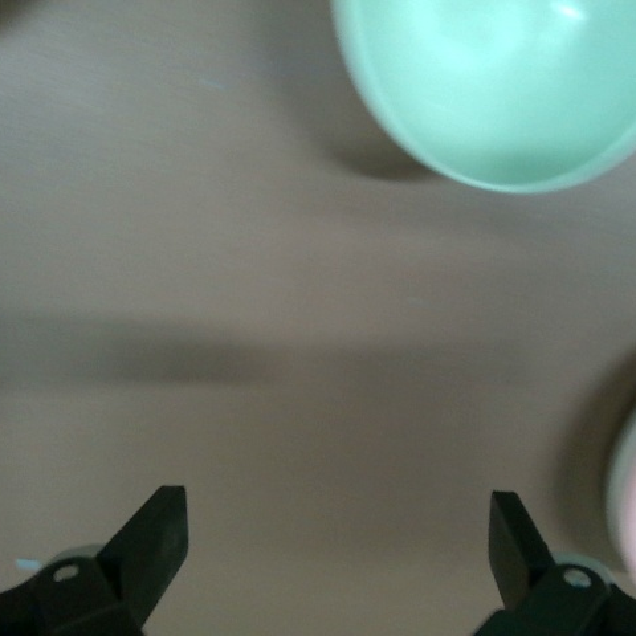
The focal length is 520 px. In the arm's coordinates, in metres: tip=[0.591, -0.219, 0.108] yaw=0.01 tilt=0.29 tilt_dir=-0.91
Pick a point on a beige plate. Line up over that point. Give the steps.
Beige plate: at (620, 449)
Where the gripper would land: (313, 378)
Offset right in the picture ≈ 0.173 m
Offset up in the picture ≈ -0.055 m
Picture right, in the arm's axes = (cos(yaw), sin(yaw)) = (cos(0.01), sin(0.01)) = (1.000, 0.010)
Picture up, in the arm's axes = (-sin(yaw), cos(yaw)) = (-0.010, 1.000)
Move = offset right × picture right + offset up × picture up = 0.173 × (1.000, 0.010) + (-0.055) × (-0.010, 1.000) = (0.174, -0.053) m
Goal = tip + move = (0.591, -0.219) + (0.174, -0.053) = (0.765, -0.272) m
Distance to move = √(0.174² + (-0.053)²) = 0.182 m
Lined up to begin with (within 0.02 m)? 0.182 ≥ 0.02, so no
